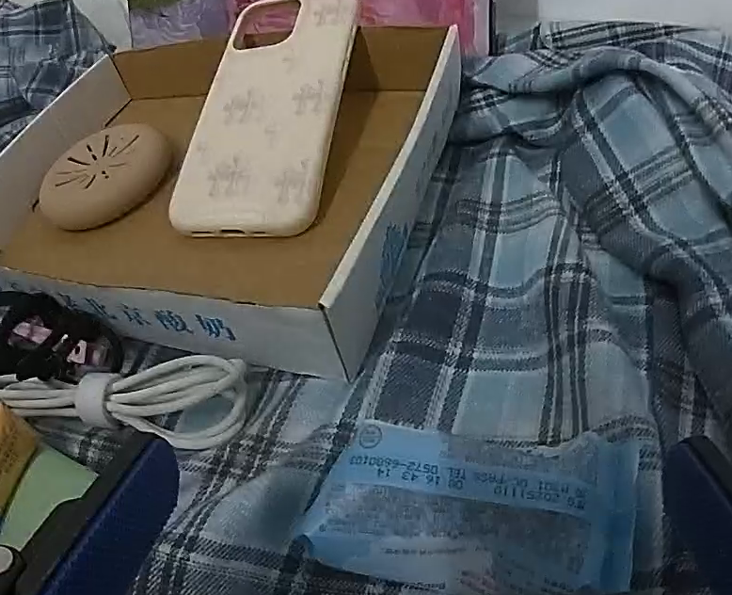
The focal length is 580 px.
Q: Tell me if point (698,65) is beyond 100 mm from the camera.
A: yes
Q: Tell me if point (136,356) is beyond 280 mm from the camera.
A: no
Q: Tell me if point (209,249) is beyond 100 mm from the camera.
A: yes
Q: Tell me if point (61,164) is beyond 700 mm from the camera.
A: no
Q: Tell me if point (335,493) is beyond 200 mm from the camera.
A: no
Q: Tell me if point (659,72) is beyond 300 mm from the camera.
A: no
